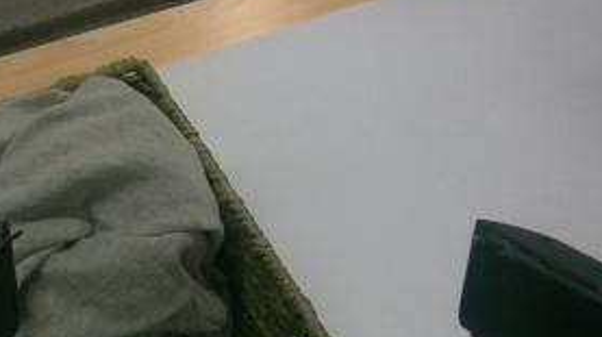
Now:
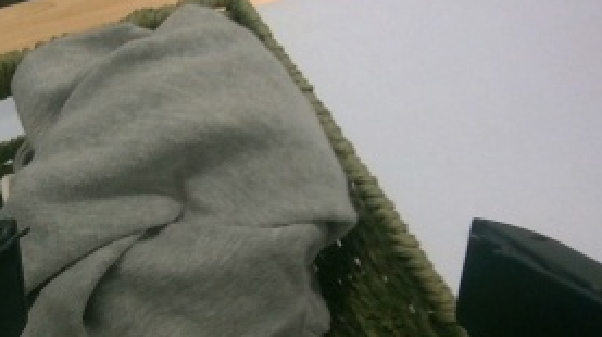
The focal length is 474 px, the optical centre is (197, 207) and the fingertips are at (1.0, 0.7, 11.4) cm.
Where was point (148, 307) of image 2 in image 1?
[65, 300]
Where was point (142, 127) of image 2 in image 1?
[54, 169]
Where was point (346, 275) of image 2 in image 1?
[238, 277]
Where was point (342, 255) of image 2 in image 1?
[235, 261]
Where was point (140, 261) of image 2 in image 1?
[56, 266]
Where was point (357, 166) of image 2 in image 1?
[228, 190]
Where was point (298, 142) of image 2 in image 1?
[169, 174]
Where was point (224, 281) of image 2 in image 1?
[119, 277]
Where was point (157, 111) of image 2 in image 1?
[65, 157]
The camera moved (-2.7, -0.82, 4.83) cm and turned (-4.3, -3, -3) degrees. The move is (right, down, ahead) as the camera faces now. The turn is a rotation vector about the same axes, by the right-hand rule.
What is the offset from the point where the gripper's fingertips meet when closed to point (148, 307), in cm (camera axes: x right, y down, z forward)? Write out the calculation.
Match in image 1: (65, 300)
Lens distortion: small
Corrected for the turn = (65, 300) rotated by (4.3, 3, 3) degrees = (89, 256)
Shift in x = 89 - 148 = -59 px
Pixels from centre = 89 - 197 = -108 px
Depth = (focal length * move right - pixels from centre * move ahead) / shift = (474 * (-2.7) - (-108) * 4.83) / (-59) = (-1279.8 - (-521.64)) / (-59) = -758.16 / (-59) = 12.9 cm
Right of the camera = (x - centre x) * depth / focal length = (148 - 197) * 12.9 / 474 = -1.3 cm
Down from the camera = (y - centre y) * depth / focal length = (307 - 207) * 12.9 / 474 = 2.7 cm
Offset = (right, down, depth) - fingertips = (-1.3, 2.7, 12.9) - (1.0, 0.7, 11.4) = (-2.3, 2.0, 1.5) cm
Between the fingers? no
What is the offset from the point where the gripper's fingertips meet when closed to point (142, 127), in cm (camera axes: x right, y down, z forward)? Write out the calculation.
Match in image 1: (54, 169)
Lens distortion: small
Corrected for the turn = (54, 169) rotated by (4.3, 3, 3) degrees = (83, 127)
Shift in x = 83 - 142 = -59 px
Pixels from centre = 83 - 197 = -114 px
Depth = (focal length * move right - pixels from centre * move ahead) / shift = (474 * (-2.7) - (-114) * 4.83) / (-59) = (-1279.8 - (-550.62)) / (-59) = -729.18 / (-59) = 12.4 cm
Right of the camera = (x - centre x) * depth / focal length = (142 - 197) * 12.4 / 474 = -1.4 cm
Down from the camera = (y - centre y) * depth / focal length = (127 - 207) * 12.4 / 474 = -2.1 cm
Offset = (right, down, depth) - fingertips = (-1.4, -2.1, 12.4) - (1.0, 0.7, 11.4) = (-2.4, -2.8, 1.0) cm
Between the fingers? no
